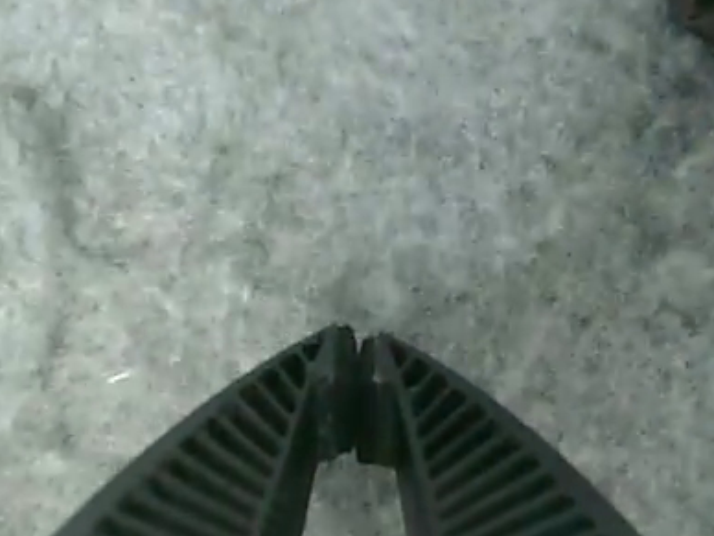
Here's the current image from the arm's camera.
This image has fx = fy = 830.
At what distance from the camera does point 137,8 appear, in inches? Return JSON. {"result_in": 5.9}
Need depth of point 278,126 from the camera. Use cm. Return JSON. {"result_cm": 14.8}
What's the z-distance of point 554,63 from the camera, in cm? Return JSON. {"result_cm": 14.4}
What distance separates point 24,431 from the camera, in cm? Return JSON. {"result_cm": 15.0}
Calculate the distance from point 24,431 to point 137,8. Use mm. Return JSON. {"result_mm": 76}
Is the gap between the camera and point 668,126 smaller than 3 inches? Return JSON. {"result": false}
